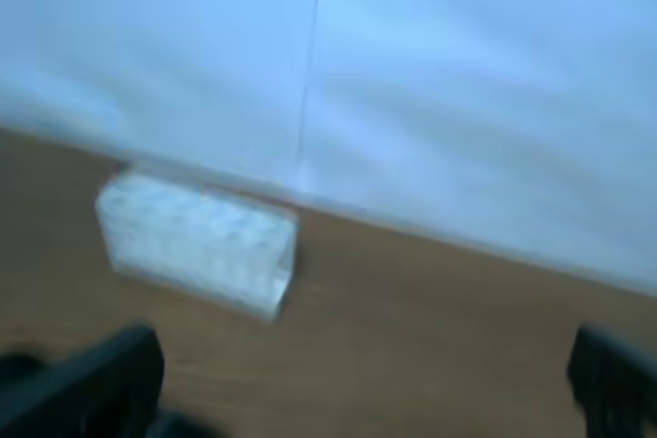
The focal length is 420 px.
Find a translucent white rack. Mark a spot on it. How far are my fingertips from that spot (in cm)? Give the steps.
Where the fingertips would meet: at (365, 350), depth: about 9.9 cm
Translucent white rack: at (202, 240), depth: about 39.5 cm
Forward = object depth - fingertip depth = 39.5 - 9.9 = 29.6 cm
Right of the fingertips: about -15.2 cm
Down from the fingertips: about -1.1 cm
Distance = sqrt(forward^2 + right^2 + down^2) = sqrt(29.6^2 + (-15.2)^2 + (-1.1)^2) = 33.3 cm
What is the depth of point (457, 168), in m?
0.52
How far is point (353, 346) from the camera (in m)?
0.41
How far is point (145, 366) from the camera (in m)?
0.09
